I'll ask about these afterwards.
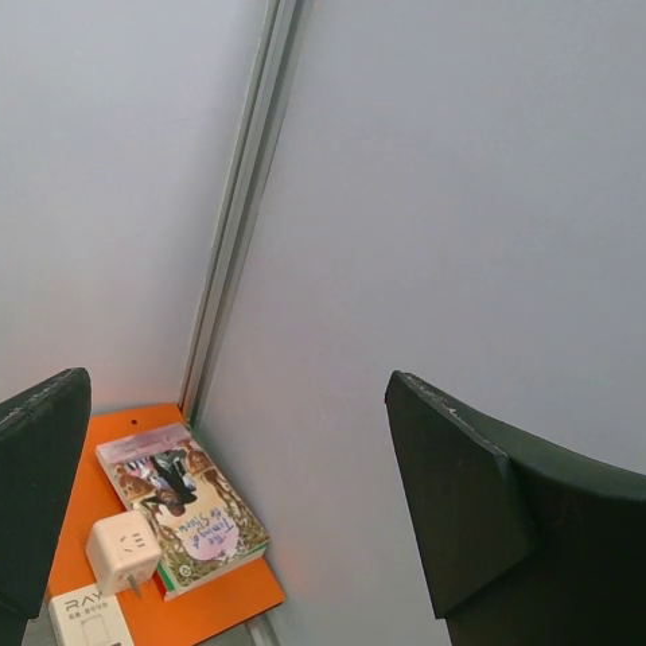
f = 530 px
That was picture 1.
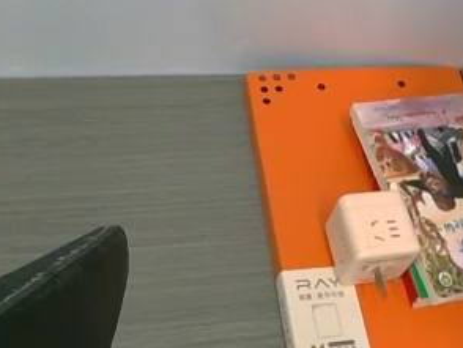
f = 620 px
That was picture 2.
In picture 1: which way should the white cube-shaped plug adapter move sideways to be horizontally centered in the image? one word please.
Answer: Right
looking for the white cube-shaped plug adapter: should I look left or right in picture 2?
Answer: Right
